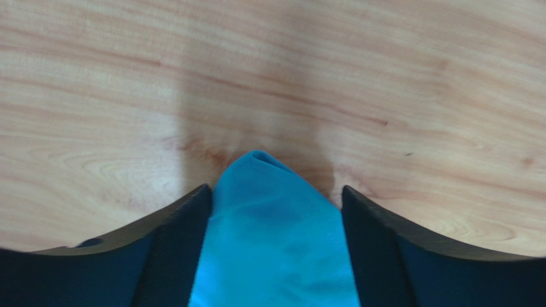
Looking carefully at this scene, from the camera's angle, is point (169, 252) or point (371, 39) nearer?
point (169, 252)

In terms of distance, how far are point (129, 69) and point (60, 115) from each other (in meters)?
0.041

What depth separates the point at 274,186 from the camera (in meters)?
0.144

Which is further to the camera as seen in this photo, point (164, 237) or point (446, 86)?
point (446, 86)

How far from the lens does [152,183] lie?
148 mm

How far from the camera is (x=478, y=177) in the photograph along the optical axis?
173 mm

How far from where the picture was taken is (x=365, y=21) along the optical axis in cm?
14.0

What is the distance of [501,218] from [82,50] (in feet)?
0.867

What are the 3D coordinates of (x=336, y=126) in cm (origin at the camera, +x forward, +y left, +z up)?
(15.3, -3.3, 1.6)

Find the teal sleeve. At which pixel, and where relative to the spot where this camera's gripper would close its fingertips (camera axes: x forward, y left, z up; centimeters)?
[275,250], offset (0.7, 0.0, -3.4)

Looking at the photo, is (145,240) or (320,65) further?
(320,65)

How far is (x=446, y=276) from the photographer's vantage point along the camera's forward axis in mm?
57

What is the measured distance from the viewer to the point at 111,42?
128mm

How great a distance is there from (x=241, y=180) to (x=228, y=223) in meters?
0.025

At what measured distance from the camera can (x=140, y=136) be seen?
5.54 inches

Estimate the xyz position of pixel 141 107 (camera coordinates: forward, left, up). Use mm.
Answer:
(137, 67, 24)

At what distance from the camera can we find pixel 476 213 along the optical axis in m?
0.180

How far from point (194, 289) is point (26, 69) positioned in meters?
0.138
